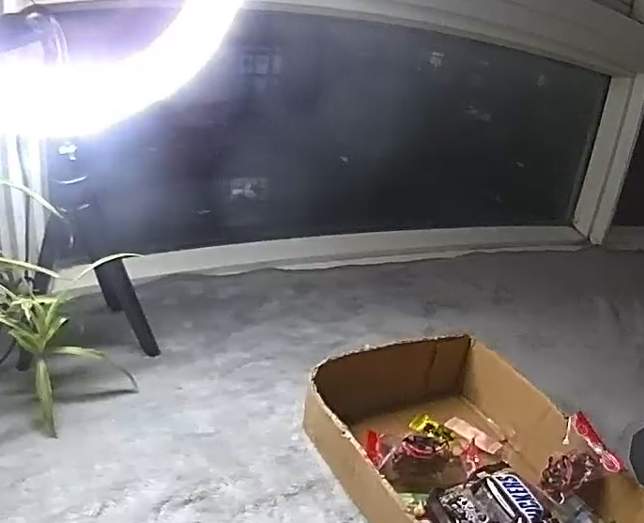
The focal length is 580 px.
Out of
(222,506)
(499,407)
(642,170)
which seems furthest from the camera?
(642,170)

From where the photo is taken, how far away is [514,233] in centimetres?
90.3

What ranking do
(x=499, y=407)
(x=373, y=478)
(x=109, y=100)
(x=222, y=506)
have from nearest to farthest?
(x=373, y=478) < (x=222, y=506) < (x=109, y=100) < (x=499, y=407)

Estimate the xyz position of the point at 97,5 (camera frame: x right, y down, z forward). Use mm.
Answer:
(-207, -253, 484)

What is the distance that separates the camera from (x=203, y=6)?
1.296 feet

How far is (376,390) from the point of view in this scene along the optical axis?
0.472 meters

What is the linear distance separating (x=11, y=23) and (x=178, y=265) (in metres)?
0.364

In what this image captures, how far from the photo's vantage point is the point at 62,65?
15.13 inches

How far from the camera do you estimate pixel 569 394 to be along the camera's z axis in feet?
1.777

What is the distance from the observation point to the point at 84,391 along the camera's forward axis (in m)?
0.465

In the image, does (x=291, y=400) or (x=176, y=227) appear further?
(x=176, y=227)

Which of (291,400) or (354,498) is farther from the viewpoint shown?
(291,400)

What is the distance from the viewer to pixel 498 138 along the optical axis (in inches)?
32.71

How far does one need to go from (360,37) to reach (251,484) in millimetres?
523

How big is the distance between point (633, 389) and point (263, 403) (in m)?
0.407

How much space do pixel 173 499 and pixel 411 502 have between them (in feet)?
0.548

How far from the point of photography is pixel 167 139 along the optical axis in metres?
0.623

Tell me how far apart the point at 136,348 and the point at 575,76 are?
30.13 inches

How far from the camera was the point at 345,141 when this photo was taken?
28.51 inches

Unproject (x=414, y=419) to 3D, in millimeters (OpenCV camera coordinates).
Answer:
(78, 130, 465)

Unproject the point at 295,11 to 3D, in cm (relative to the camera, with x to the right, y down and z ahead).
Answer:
(-2.9, -28.7, 61.5)

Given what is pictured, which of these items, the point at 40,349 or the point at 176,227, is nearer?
the point at 40,349

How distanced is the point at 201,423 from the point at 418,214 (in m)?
0.493
